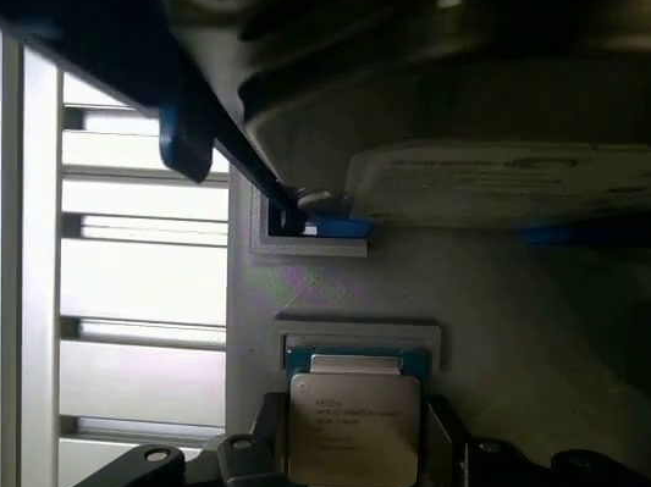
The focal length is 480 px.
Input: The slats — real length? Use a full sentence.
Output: The true length of the slats, not its pixel size, is 64 millimetres.
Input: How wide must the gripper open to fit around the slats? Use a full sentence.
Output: A gripper closing on the slats needs an opening of about 29 millimetres.
